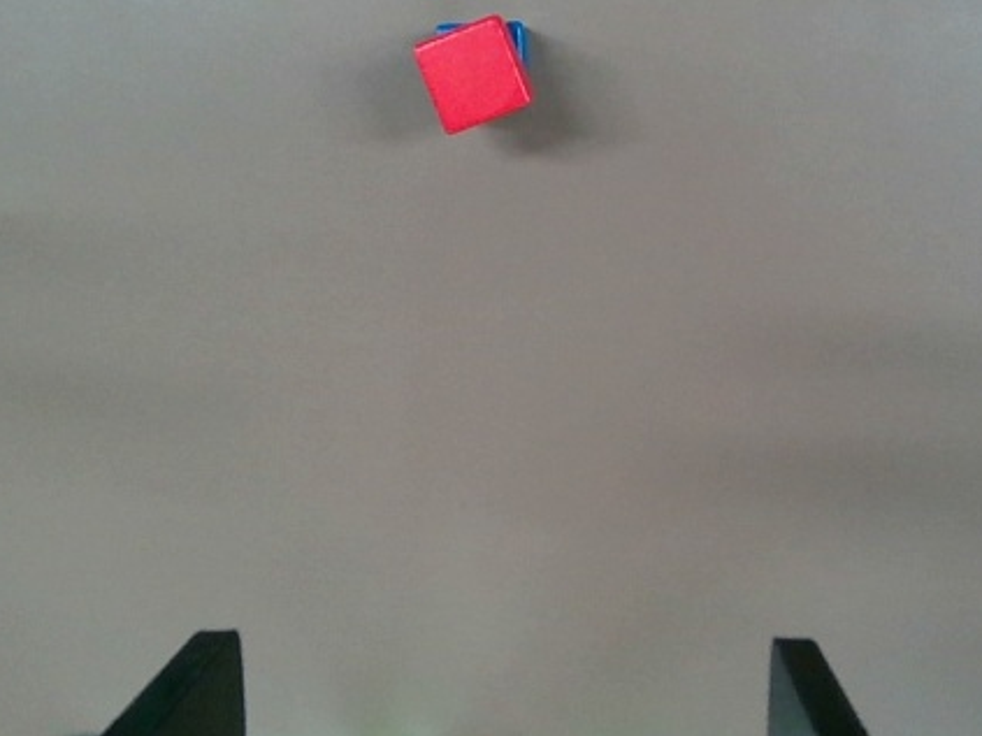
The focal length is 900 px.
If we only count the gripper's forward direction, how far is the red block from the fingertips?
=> 33.1 cm
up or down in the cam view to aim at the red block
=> Up
